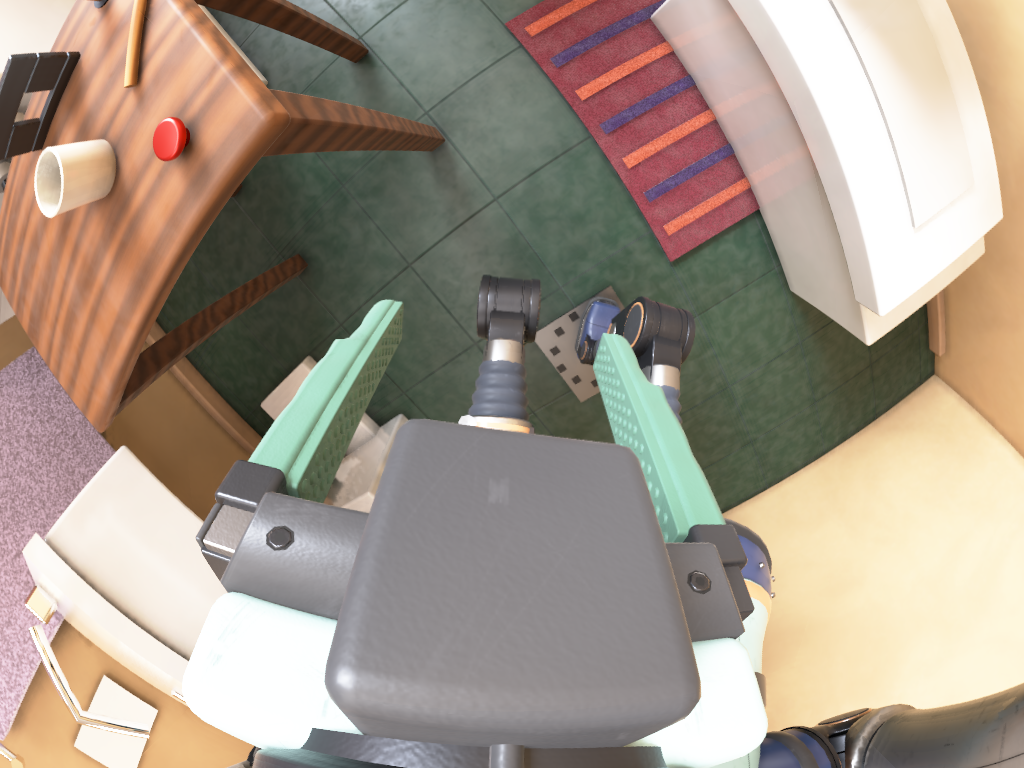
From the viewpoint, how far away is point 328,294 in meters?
1.15

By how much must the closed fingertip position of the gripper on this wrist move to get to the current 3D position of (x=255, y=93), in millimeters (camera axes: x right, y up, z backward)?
(-203, 215, -67)

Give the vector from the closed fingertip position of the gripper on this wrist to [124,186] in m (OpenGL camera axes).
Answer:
(-0.388, 0.180, -0.089)

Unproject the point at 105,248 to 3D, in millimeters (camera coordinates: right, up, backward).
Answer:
(-453, 151, -288)

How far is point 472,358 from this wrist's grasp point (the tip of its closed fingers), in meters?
1.09

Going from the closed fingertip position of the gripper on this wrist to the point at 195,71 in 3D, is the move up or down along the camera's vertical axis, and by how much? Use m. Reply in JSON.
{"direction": "up", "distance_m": 0.248}

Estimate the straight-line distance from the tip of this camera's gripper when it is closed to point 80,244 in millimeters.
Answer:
539

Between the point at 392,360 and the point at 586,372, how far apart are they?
1.969 feet

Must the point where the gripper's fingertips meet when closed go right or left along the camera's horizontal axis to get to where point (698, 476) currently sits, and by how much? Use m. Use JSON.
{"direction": "right", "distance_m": 0.052}

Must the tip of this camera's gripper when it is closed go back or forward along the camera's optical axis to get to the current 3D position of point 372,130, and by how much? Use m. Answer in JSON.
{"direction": "forward", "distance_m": 0.301}

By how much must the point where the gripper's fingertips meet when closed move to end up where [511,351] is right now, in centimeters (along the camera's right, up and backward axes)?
(0.4, 3.1, -48.0)

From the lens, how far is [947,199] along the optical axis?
1.455ft

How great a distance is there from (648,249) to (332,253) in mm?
892

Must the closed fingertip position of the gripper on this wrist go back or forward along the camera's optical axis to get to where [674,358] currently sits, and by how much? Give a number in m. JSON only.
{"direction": "forward", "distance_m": 0.513}

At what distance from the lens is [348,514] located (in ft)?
0.20

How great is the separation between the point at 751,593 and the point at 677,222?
3.158ft

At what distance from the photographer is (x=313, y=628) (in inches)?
1.69

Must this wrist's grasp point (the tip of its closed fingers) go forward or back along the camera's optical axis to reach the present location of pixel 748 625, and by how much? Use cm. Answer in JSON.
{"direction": "forward", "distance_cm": 10.1}

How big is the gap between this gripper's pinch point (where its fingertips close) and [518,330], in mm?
509

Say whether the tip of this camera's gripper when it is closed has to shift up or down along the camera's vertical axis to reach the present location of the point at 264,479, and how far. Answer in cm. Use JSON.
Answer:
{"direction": "down", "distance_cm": 3.9}
